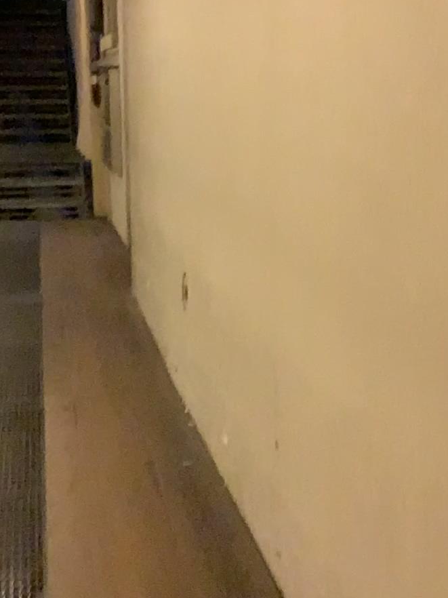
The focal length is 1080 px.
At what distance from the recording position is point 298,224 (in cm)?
237

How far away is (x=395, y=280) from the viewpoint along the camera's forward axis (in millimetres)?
1809

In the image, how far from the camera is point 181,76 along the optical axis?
3.92 metres

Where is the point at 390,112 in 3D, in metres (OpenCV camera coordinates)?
(0.28, -0.31, 1.79)

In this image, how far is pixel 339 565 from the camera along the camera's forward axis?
2.20 metres

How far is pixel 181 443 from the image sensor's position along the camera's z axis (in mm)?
4022

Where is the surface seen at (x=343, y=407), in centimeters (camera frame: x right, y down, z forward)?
(23, 21, 211)

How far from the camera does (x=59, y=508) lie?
11.3 feet

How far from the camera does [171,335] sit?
14.9 ft

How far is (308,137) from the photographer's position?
2272mm

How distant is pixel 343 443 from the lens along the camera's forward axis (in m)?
2.12

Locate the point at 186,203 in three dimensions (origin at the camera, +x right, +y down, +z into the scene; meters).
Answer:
(-0.13, -0.34, 3.87)
